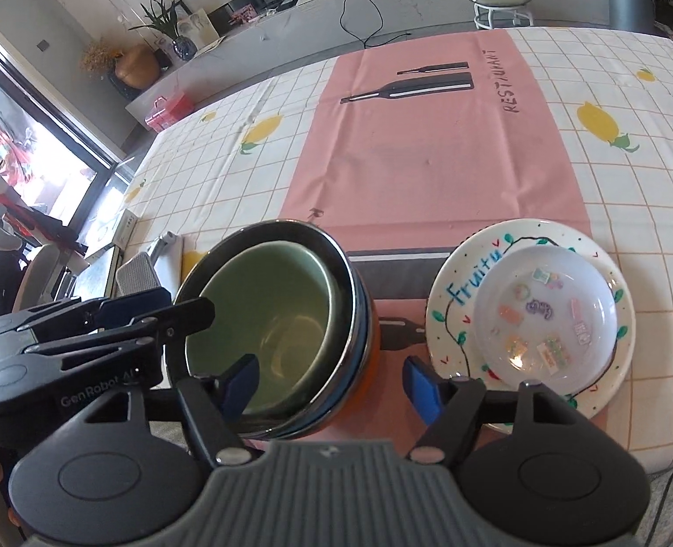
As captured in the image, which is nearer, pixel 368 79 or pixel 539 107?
pixel 539 107

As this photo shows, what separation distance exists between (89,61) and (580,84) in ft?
8.724

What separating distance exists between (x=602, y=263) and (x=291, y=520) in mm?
234

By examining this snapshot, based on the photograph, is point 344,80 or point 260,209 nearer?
point 260,209

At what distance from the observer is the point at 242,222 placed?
0.362 meters

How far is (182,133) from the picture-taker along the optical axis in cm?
61.0

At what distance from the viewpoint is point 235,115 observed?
1.734ft

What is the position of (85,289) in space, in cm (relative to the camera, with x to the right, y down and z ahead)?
(-42.7, 2.3, 44.4)

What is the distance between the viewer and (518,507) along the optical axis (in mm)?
38

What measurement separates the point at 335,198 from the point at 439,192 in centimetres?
10.2

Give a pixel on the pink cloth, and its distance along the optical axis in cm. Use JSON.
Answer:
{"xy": [425, 163], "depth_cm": 29.8}

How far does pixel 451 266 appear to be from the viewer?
21.9cm

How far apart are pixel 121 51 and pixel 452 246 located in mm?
2641

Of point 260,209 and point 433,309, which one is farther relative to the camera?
point 260,209

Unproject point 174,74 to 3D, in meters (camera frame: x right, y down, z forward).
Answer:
(-1.031, -1.288, 1.654)

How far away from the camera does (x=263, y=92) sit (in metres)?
0.529

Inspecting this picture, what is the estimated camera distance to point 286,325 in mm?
187

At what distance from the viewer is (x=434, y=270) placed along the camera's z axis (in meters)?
0.244

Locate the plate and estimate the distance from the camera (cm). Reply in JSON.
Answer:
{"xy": [460, 290], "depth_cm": 21.2}
